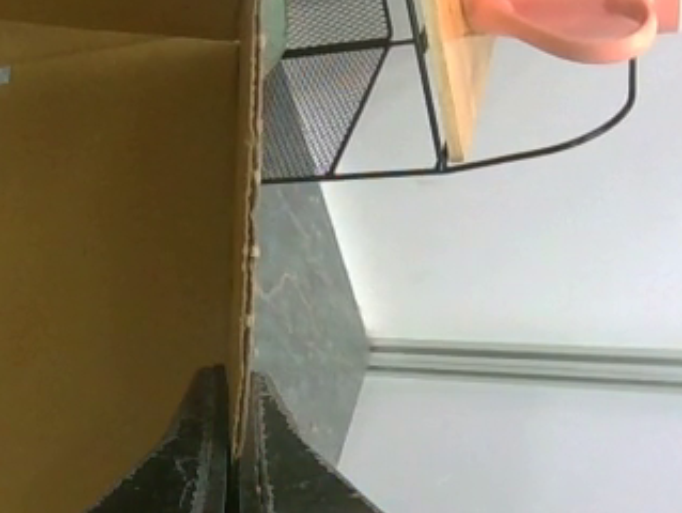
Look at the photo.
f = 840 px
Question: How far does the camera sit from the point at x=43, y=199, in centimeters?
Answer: 17.8 centimeters

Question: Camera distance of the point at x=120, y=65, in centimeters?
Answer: 17.2 centimeters

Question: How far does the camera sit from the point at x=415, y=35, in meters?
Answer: 0.400 meters

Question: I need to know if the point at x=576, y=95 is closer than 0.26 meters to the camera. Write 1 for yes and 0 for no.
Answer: 0

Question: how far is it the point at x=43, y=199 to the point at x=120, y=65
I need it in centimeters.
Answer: 3.4 centimeters

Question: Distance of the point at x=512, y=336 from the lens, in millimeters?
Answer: 833 millimeters

